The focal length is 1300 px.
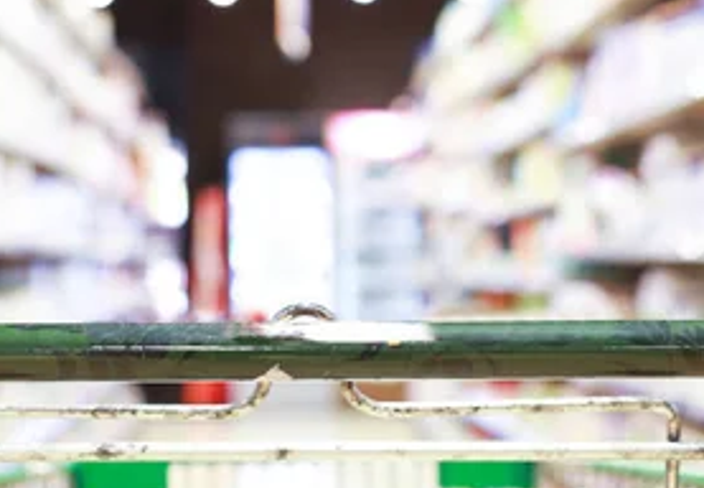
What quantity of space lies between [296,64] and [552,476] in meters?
9.94

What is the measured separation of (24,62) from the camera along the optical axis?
6.44 m

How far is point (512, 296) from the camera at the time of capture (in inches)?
306

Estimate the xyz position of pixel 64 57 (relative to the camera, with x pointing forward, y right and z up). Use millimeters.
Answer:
(7163, -1598, 1040)

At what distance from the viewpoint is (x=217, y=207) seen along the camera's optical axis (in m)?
12.5

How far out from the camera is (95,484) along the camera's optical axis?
1.70 metres

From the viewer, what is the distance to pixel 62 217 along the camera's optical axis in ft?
23.9

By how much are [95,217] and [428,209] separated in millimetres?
3725

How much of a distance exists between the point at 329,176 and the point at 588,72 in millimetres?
7745

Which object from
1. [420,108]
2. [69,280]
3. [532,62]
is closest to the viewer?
[532,62]

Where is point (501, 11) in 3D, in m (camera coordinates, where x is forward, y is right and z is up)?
(7.07, 0.81, 1.26)

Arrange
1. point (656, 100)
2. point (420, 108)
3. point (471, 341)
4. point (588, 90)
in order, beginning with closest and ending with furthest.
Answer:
point (471, 341)
point (656, 100)
point (588, 90)
point (420, 108)

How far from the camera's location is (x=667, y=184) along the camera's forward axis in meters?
4.23

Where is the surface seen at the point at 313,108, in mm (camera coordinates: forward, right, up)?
(12503, -369, 1312)

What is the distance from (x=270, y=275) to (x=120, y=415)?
12138mm

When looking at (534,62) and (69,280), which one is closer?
(534,62)

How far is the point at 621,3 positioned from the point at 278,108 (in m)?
8.00

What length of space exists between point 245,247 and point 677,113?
9068 millimetres

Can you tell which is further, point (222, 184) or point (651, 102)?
point (222, 184)

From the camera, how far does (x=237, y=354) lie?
103 cm

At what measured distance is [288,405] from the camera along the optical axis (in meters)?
10.9

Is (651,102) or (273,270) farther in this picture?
(273,270)

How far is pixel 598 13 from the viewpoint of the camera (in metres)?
4.84
